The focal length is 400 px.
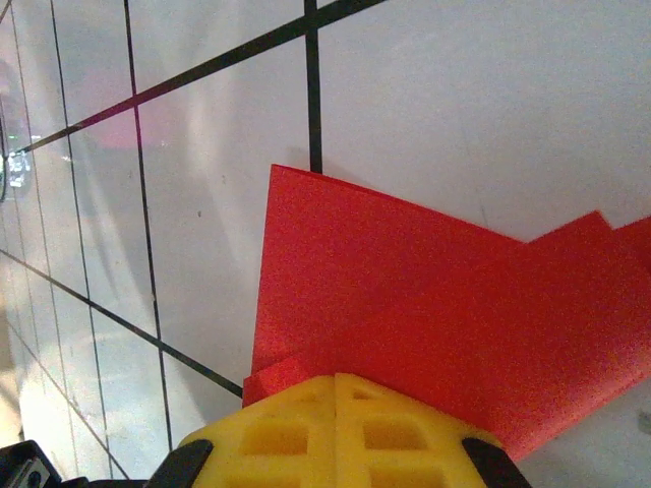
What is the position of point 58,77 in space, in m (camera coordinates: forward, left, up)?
(0.225, 0.151, 0.096)

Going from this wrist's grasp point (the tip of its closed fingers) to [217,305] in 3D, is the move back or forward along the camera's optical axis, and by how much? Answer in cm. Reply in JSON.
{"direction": "forward", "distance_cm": 3.9}

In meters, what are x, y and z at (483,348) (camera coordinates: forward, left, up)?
(0.068, -0.027, -0.017)

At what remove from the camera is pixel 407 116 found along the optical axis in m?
0.07

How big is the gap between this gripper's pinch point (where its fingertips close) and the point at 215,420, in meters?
0.07

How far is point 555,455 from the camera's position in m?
0.06

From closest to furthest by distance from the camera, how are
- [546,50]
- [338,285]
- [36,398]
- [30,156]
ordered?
1. [546,50]
2. [338,285]
3. [30,156]
4. [36,398]

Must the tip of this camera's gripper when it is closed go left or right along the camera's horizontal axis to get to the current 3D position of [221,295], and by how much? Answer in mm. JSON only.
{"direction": "left", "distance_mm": 35}

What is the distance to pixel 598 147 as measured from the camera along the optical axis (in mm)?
54

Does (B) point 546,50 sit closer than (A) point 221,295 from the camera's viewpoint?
Yes

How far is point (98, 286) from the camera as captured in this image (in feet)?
0.73

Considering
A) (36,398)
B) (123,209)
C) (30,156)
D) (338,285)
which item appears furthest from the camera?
(36,398)

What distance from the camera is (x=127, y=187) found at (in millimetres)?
173

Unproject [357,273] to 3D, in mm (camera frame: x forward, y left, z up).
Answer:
(83, -7, -5)

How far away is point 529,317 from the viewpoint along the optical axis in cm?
6.3

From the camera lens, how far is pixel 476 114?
0.212 feet

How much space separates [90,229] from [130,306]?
61 millimetres

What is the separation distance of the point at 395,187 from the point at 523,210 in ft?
0.08

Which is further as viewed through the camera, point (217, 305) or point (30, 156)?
point (30, 156)

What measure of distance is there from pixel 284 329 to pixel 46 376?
1.310ft

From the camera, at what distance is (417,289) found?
0.08 metres

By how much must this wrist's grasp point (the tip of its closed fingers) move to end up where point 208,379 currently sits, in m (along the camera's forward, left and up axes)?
(0.051, 0.044, -0.013)

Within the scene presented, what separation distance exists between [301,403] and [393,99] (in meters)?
0.06

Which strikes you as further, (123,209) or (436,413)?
(123,209)

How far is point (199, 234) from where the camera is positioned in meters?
0.13

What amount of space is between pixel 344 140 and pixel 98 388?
25.2 centimetres

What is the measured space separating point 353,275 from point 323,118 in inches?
1.37
